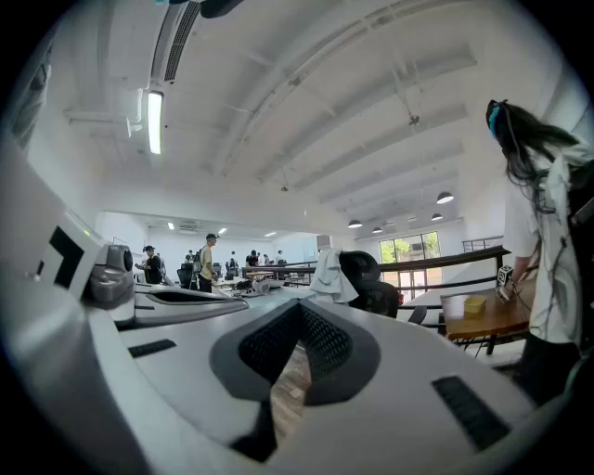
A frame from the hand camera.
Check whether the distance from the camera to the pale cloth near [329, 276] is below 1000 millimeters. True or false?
true

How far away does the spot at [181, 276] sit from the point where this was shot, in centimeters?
313.5 centimeters

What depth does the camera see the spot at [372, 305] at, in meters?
0.607 meters

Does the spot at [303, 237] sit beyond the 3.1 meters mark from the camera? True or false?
true

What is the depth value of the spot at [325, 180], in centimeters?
502.8 centimeters

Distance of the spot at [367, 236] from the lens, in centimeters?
687.2 centimeters

